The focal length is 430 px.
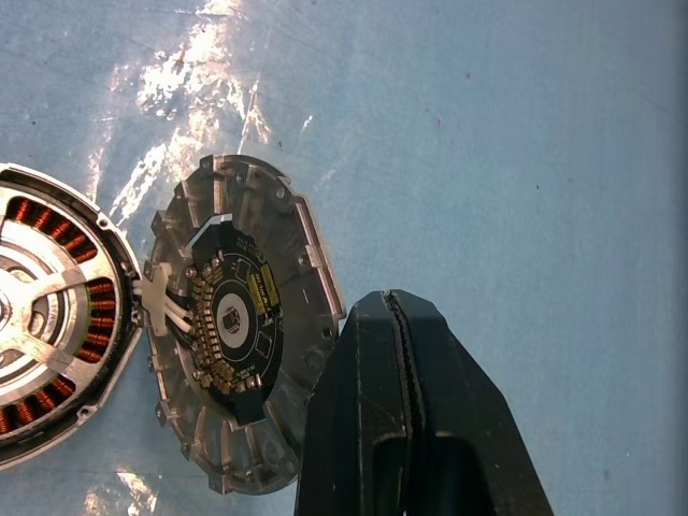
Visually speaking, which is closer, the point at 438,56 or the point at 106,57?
the point at 106,57

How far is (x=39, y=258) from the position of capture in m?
0.14

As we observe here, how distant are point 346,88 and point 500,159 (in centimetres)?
11.5

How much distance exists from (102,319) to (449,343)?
12.8cm

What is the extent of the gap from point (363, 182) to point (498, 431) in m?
0.20

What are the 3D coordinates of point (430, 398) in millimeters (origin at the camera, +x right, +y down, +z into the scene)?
(14, 21, 63)

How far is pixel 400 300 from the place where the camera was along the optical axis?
0.09m

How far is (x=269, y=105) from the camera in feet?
0.74

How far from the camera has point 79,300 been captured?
145 mm

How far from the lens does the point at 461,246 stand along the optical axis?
0.881ft

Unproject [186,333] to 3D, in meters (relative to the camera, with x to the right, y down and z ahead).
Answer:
(-0.049, 0.024, 0.137)

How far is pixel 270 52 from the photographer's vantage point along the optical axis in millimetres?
229

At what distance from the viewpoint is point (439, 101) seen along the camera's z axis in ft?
0.88

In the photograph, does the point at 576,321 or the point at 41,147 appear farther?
the point at 576,321

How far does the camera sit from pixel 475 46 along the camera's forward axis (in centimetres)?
28.3

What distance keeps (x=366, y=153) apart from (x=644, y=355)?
0.28 meters

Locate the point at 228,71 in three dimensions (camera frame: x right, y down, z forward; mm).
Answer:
(-57, -96, 216)

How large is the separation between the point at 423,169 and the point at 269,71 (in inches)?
4.15

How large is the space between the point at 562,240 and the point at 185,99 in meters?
0.26

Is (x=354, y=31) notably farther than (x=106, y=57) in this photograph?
Yes

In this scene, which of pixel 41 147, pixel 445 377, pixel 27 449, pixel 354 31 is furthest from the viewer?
pixel 354 31

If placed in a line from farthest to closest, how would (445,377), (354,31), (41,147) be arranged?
(354,31)
(41,147)
(445,377)

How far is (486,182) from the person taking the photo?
279mm
